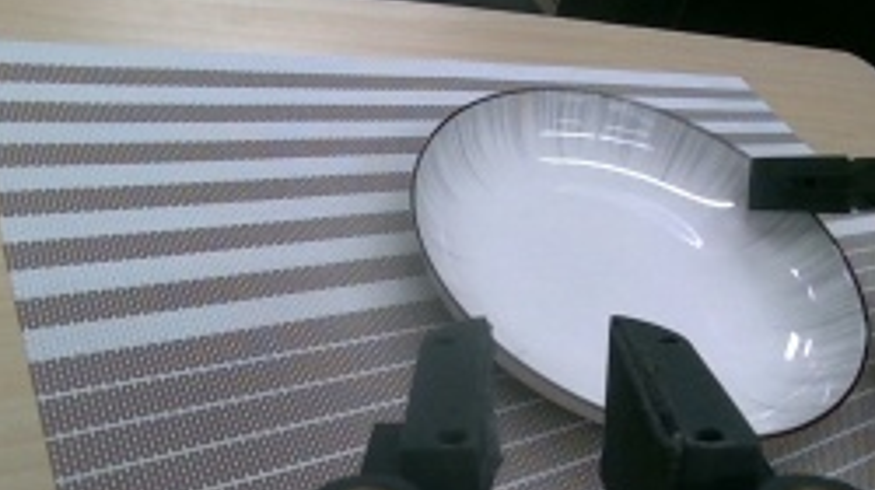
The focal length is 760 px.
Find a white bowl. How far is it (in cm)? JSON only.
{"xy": [586, 222], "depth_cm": 33.4}
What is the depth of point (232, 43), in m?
0.332
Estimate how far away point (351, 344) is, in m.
0.249
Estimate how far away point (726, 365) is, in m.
0.301
